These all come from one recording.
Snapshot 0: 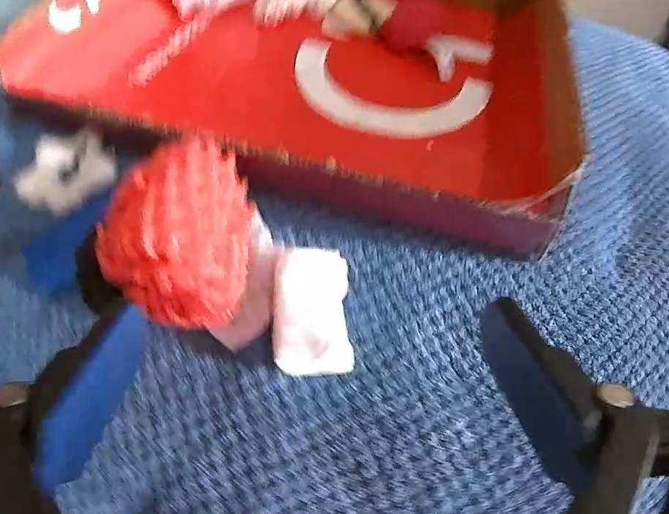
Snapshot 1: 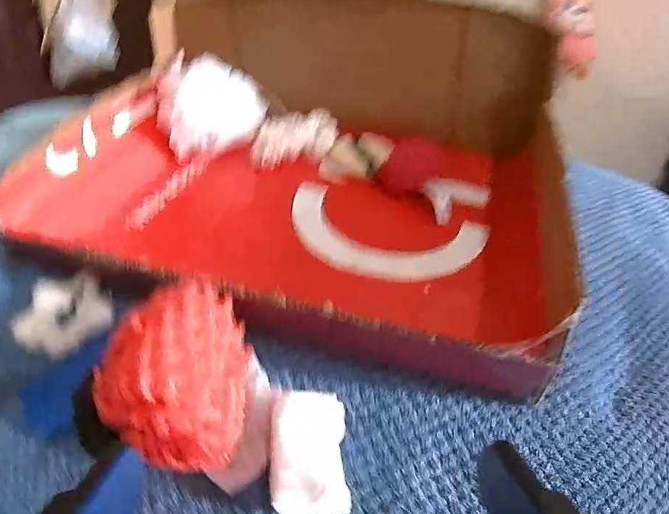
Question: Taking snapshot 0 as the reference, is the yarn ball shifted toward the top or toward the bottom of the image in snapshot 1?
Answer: toward the bottom

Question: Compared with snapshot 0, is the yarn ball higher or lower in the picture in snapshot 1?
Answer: lower

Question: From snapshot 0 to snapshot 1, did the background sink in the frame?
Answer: yes

